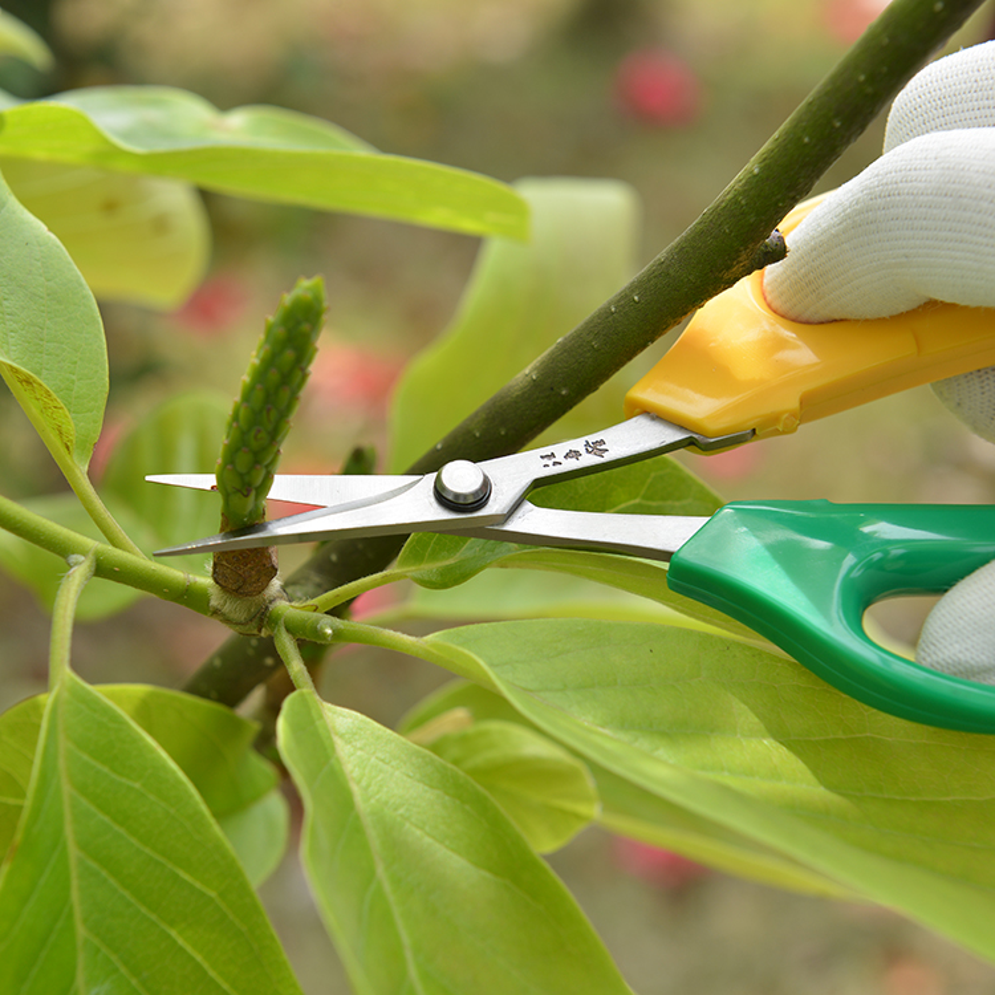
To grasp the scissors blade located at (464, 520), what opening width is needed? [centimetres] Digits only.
1
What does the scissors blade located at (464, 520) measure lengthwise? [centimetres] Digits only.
9
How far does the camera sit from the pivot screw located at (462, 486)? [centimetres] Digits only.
20
